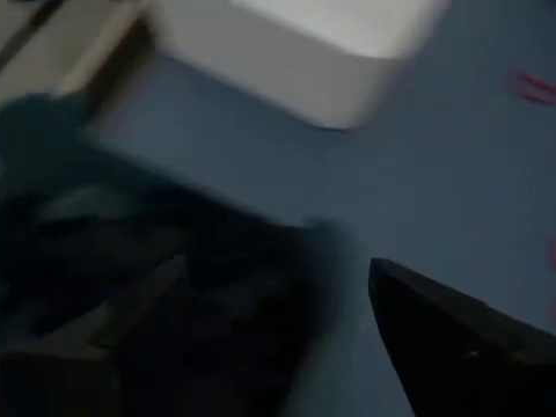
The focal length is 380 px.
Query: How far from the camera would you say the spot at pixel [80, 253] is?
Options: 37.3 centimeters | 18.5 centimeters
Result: 18.5 centimeters
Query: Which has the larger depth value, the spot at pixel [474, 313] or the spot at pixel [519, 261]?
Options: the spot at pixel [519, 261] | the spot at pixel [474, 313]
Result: the spot at pixel [519, 261]
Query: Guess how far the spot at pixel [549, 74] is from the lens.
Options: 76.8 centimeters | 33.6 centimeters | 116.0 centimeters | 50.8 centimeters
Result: 33.6 centimeters
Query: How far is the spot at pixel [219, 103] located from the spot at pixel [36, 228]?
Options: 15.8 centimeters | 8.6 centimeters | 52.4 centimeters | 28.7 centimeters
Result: 15.8 centimeters
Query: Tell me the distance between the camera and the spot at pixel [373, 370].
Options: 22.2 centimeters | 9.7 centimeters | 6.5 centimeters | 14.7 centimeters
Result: 22.2 centimeters
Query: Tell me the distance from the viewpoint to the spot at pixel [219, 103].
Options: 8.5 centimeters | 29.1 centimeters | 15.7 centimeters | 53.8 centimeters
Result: 29.1 centimeters
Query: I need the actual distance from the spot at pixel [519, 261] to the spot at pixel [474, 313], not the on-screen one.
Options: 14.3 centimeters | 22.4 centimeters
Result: 22.4 centimeters
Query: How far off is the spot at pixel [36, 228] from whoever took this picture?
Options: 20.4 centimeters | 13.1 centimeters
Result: 20.4 centimeters
